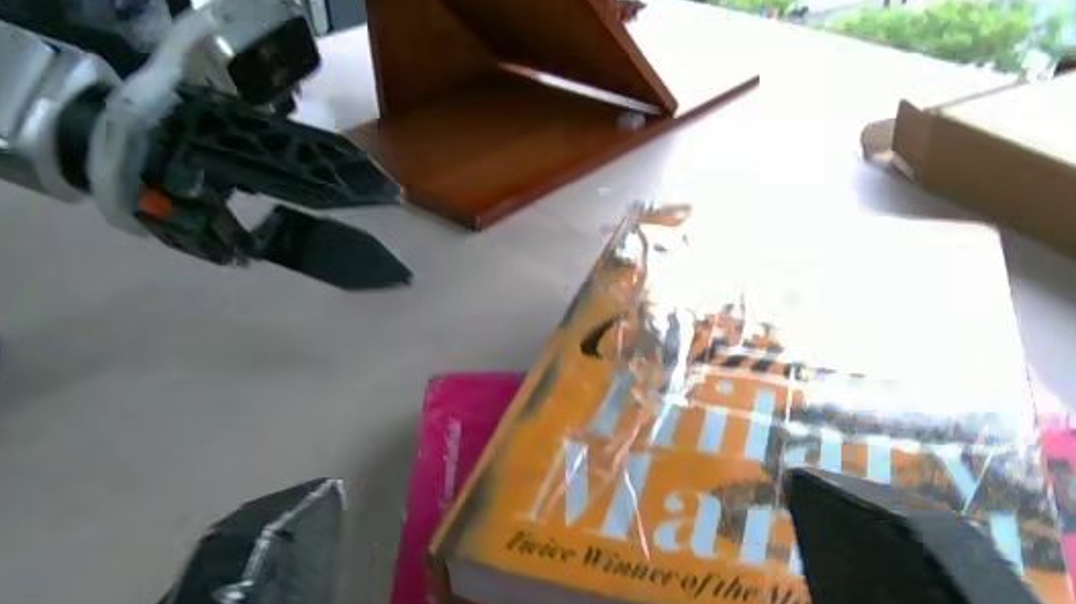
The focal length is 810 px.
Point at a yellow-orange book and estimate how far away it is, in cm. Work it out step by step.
Position in the image: (617, 529)
Opposite edges: (488, 447), (1044, 478)
Size in pixels = √((1044 − 488)² + (478 − 447)²) = 557 px
Actual size ≈ 14.3 cm
Distance from the camera = focal length × actual size ÷ size in pixels = 810 × 14.3 ÷ 557 = 20.8 cm
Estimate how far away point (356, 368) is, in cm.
35.9
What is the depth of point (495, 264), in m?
0.436
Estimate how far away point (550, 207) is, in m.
0.485
